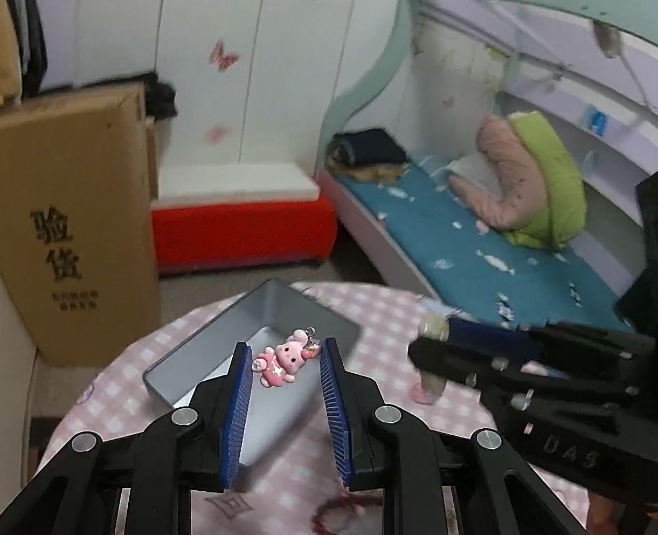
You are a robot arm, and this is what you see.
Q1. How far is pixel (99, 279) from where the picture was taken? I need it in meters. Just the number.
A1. 0.74

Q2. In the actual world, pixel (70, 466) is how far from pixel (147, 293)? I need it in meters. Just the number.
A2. 0.95

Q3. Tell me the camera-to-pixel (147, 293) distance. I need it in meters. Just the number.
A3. 0.87

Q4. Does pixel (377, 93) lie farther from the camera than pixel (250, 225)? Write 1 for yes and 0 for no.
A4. 1

